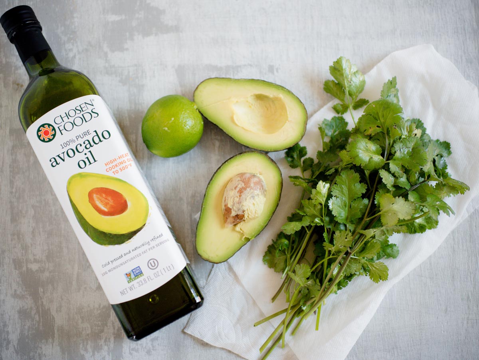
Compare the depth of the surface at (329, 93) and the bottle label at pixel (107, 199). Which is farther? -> The surface at (329, 93).
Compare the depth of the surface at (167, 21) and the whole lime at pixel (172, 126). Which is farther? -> The surface at (167, 21).
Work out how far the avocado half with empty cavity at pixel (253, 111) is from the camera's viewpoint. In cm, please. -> About 44.4 cm from the camera.
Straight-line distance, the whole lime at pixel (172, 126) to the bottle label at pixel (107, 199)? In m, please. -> Just about 0.081 m.
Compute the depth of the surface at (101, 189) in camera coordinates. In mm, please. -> Approximately 395 mm.
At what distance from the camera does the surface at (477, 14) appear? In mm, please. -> Its depth is about 486 mm.
